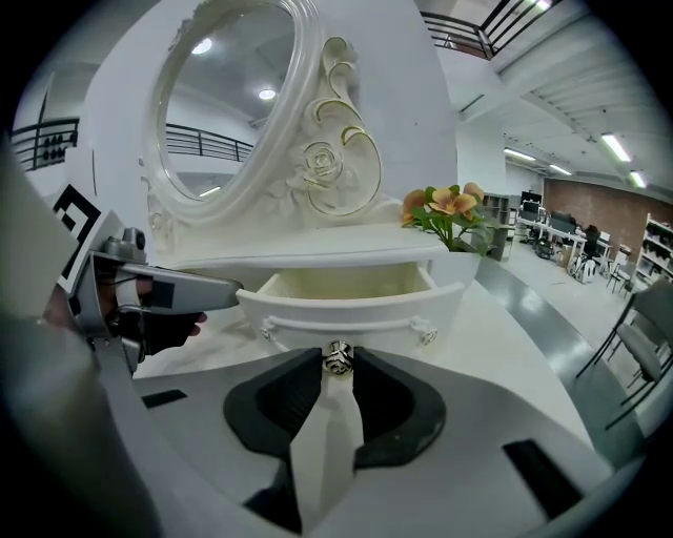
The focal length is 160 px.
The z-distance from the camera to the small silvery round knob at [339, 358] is 10cm.
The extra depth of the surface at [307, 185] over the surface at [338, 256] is 10cm.
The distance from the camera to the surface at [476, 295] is 18cm.
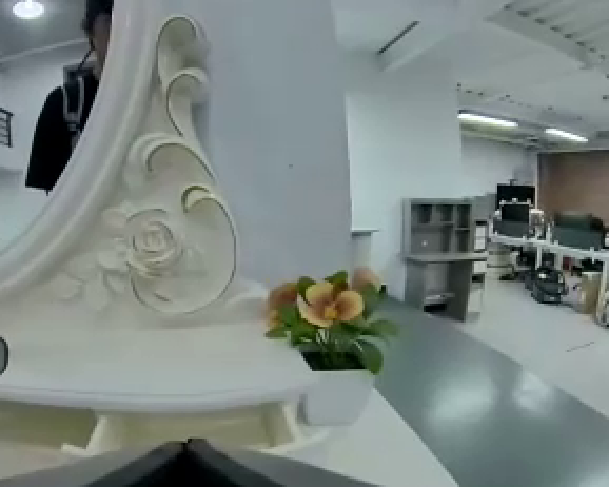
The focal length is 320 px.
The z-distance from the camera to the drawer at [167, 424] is 20cm.
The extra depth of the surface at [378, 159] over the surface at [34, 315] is 322cm.
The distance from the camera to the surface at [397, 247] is 358cm.
